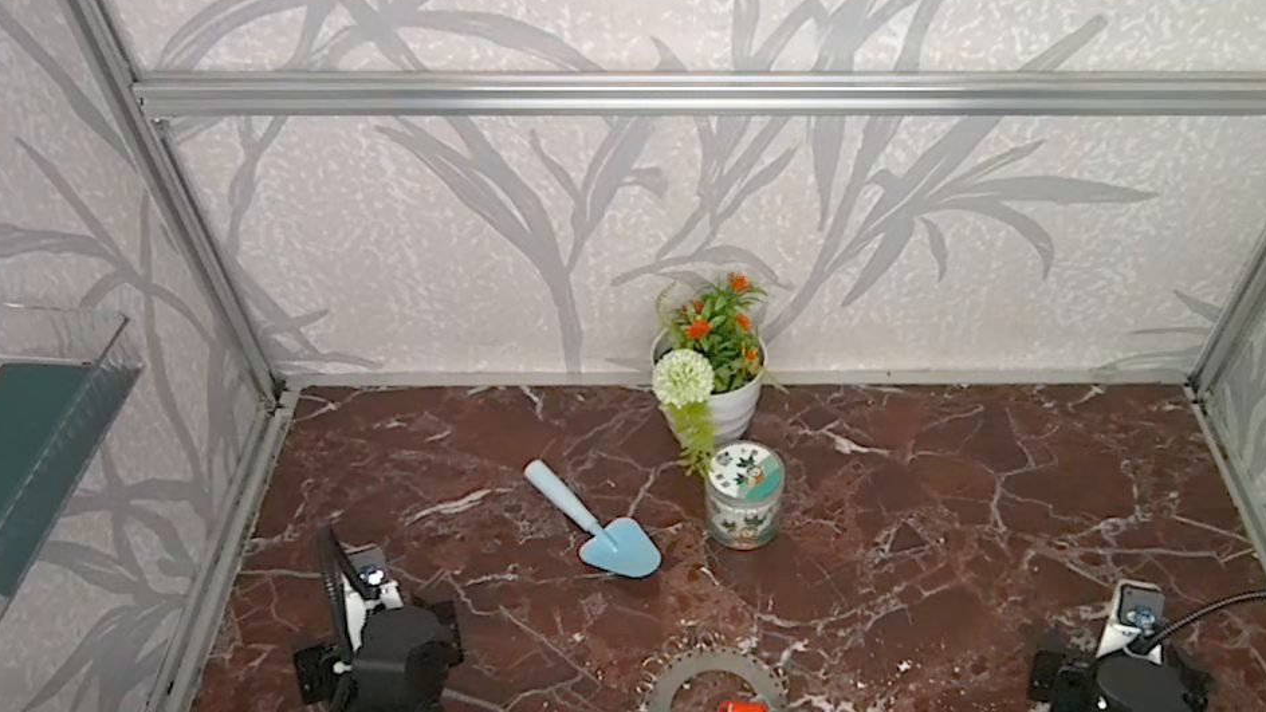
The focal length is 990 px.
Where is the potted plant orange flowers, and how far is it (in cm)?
(710, 357), 106.0 cm
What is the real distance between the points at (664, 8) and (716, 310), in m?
0.302
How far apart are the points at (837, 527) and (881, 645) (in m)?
0.150
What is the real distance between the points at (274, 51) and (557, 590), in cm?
60.2
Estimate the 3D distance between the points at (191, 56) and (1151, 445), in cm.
112.6
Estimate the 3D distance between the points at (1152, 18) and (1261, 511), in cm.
58.4
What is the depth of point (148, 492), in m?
1.034
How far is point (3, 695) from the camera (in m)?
0.817
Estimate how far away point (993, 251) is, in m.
1.157
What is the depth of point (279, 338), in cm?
122.8
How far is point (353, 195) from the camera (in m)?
1.080
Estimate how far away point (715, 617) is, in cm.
102.1
